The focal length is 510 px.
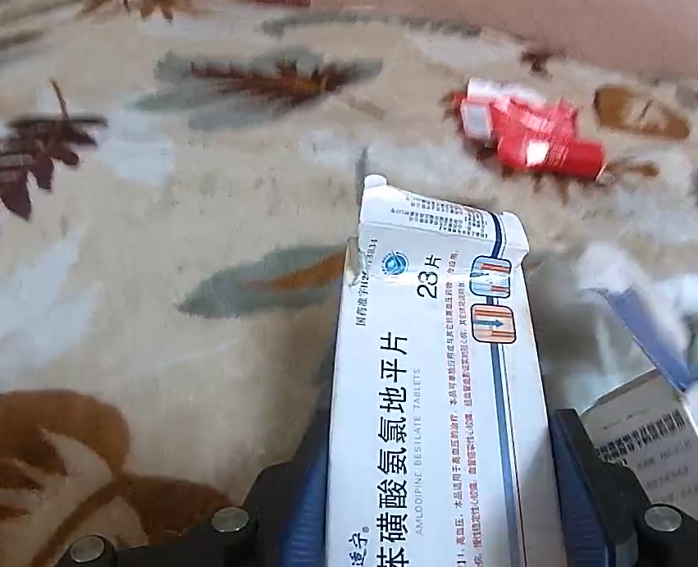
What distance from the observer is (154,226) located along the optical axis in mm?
196

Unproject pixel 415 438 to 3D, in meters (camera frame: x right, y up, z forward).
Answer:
(0.014, -0.034, 0.106)

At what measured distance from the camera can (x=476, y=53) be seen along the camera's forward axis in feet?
1.345

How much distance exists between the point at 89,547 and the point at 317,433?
0.182 ft

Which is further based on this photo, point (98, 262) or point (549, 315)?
point (98, 262)

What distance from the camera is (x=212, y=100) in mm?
275

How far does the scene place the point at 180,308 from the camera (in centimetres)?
17.1

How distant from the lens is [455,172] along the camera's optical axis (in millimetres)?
257

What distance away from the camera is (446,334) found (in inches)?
4.77

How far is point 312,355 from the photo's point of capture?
0.167m

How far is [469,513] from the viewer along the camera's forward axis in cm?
9.6

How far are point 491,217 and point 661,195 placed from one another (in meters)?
0.236

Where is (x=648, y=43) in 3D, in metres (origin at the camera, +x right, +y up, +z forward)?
(0.360, 0.310, 0.500)

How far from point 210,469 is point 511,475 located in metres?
0.083

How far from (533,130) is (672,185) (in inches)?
5.02

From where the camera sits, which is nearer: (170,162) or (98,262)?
(98,262)

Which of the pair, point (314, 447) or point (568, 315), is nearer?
point (314, 447)

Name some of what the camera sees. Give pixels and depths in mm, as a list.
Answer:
- cream leaf-patterned blanket [41, 254]: 175 mm
- crumpled red wrapper [533, 135]: 269 mm
- long white cardboard medicine box [443, 443]: 105 mm
